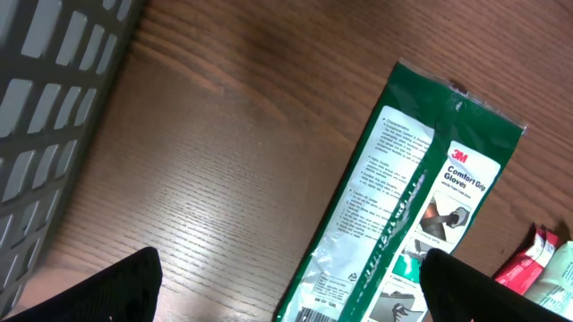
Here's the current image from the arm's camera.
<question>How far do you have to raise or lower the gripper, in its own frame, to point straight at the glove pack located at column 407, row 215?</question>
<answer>8.5 cm down</answer>
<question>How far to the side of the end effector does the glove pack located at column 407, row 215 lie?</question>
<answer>10.6 cm right</answer>
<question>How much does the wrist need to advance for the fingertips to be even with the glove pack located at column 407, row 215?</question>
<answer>~14.1 cm</answer>
